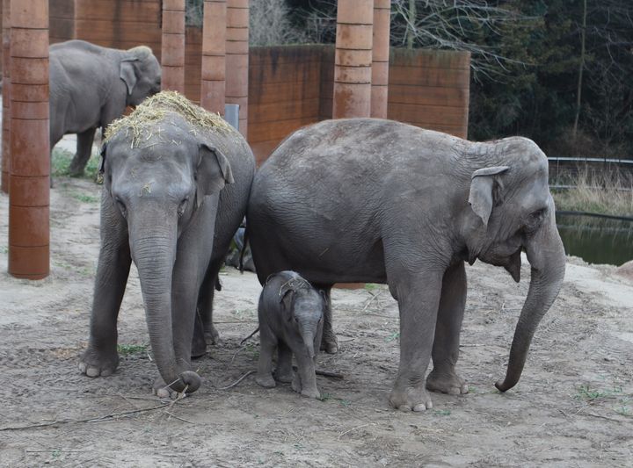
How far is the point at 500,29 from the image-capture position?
5126cm

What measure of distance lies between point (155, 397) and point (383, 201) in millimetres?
1863

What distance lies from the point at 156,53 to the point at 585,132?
2599 cm

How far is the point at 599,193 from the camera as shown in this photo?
43.9 metres

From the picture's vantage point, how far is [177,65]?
26.2 meters

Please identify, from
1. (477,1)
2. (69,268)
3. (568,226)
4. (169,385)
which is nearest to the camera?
(169,385)

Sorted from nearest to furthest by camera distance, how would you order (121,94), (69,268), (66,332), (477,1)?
(66,332) < (69,268) < (121,94) < (477,1)

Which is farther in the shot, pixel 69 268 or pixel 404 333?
pixel 69 268

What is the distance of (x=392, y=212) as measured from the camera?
1305 cm

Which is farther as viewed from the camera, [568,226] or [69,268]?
[568,226]

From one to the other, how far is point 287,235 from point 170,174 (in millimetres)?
2391

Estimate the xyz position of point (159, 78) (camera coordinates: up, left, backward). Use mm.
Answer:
(2272, 2291, -31204)

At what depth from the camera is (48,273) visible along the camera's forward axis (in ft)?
60.4

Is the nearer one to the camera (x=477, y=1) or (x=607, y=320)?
(x=607, y=320)

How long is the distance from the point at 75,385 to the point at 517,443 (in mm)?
2846

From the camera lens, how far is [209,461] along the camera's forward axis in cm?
1086

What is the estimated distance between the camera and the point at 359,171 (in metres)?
13.4

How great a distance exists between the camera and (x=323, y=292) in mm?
13835

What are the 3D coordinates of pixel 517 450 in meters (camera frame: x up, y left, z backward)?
(-1.21, -1.12, -11.88)

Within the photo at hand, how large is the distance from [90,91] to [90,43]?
4290 mm

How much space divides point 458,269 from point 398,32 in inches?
1463

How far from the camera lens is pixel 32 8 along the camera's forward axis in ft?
56.2

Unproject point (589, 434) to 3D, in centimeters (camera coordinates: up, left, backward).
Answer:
(-118, -161, -1260)
